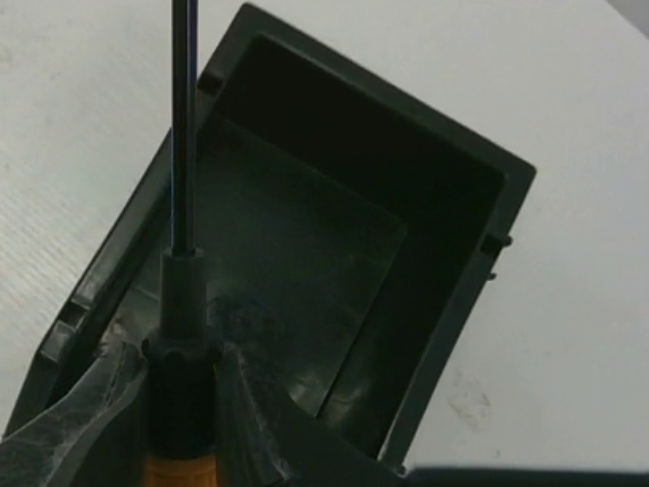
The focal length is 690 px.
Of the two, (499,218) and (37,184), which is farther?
(37,184)

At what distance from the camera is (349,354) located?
0.304 m

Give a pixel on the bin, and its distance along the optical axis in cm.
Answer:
(464, 241), 25.9 cm

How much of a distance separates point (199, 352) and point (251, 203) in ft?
0.579

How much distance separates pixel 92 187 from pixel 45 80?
2.09 inches

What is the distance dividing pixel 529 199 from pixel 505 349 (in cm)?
7.3

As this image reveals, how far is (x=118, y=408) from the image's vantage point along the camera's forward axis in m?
0.102

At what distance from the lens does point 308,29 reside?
1.091ft

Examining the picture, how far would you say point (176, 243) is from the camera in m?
0.132

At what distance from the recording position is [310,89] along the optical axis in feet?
0.855

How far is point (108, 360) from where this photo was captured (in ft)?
0.407

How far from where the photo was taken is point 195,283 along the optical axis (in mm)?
132

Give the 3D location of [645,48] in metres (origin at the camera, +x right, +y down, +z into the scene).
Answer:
(0.157, -0.097, 0.384)

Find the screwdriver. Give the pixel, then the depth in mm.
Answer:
(181, 289), 131 mm

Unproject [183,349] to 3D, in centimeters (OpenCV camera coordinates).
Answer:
(-2.8, 2.1, 13.2)

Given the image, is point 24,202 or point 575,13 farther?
point 575,13

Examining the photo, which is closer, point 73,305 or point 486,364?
point 73,305

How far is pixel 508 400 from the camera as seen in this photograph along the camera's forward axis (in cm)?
32.8

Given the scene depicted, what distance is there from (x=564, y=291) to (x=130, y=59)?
227mm
